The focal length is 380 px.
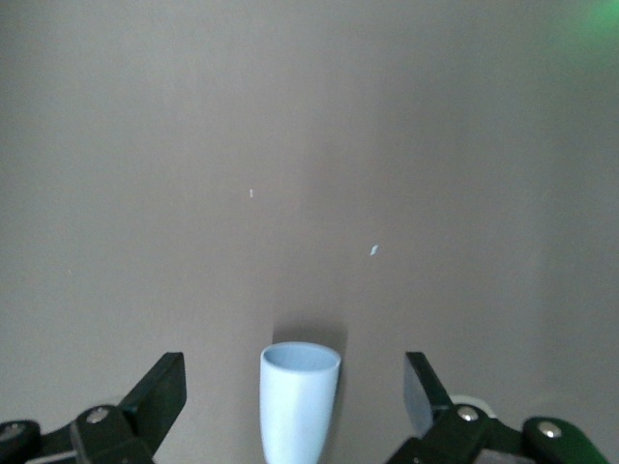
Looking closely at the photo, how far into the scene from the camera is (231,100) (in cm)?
41.9

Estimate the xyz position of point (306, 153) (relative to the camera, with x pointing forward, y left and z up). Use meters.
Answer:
(0.424, 0.007, 0.091)

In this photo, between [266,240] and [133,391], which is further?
[266,240]

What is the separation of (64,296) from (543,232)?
54.6 cm

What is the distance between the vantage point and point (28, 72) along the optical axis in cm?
39.8

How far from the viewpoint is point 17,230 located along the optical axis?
389 millimetres

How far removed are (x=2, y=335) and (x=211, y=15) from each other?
1.343 ft

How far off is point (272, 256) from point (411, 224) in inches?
6.45

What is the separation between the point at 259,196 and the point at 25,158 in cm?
25.0

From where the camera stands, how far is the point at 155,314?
39.8 cm

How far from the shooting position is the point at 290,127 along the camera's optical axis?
1.391ft

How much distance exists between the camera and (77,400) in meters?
0.386

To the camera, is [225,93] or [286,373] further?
[225,93]

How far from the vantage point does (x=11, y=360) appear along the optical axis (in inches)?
15.00

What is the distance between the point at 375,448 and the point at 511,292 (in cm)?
23.8

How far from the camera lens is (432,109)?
442mm

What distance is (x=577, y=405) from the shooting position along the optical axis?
44.2cm

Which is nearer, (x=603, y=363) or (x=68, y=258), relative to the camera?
(x=68, y=258)

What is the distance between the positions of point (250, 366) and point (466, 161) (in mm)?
343

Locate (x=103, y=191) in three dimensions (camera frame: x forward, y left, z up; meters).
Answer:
(0.400, 0.224, 0.045)

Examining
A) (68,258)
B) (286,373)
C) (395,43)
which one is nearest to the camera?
(286,373)

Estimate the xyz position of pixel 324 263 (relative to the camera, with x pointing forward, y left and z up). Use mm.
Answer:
(420, -14, -34)

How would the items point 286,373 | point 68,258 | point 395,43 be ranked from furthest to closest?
point 395,43, point 68,258, point 286,373
